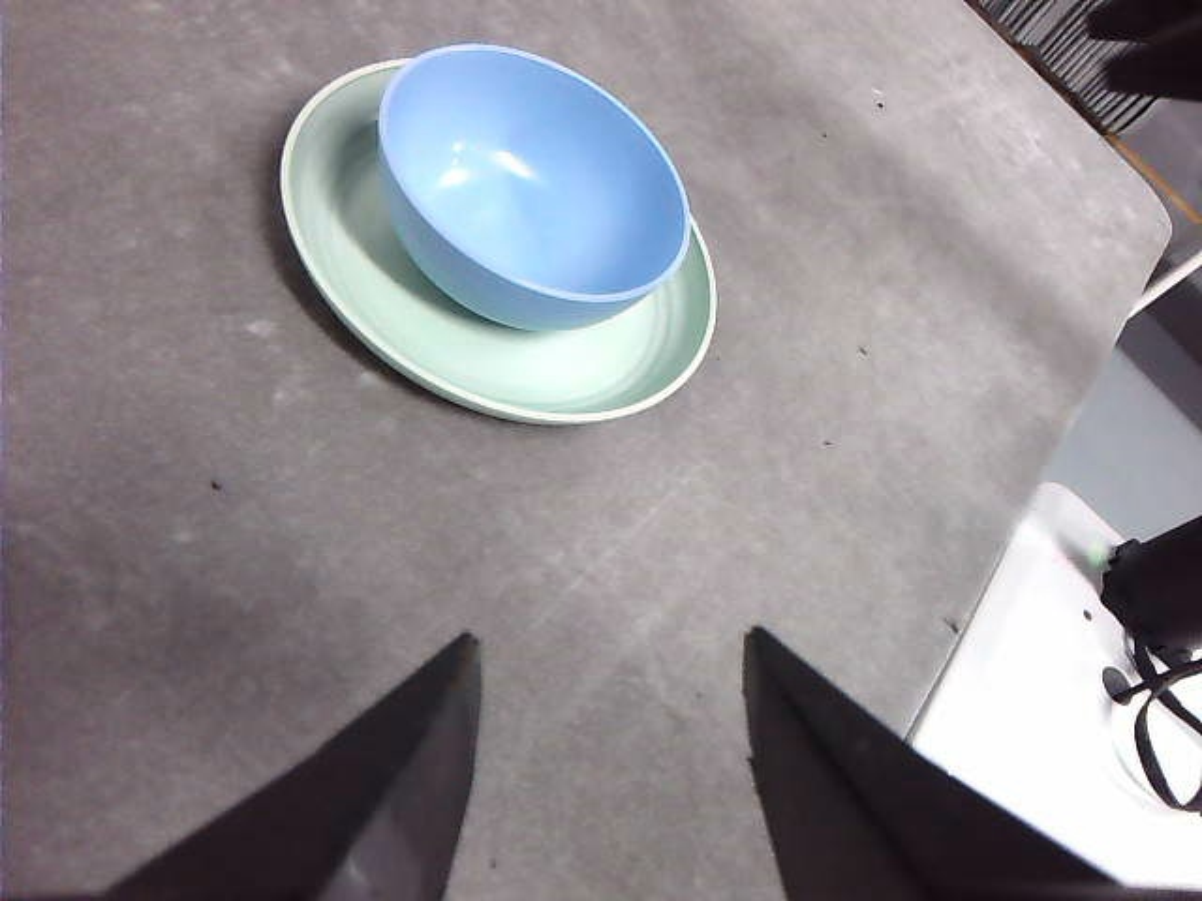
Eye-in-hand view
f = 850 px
0.3 meters wide hole, the blue bowl pass or not
Yes
How far is the blue bowl from me, looking through this camera? Answer in metres. No need to be exact.
0.42 meters, roughly.
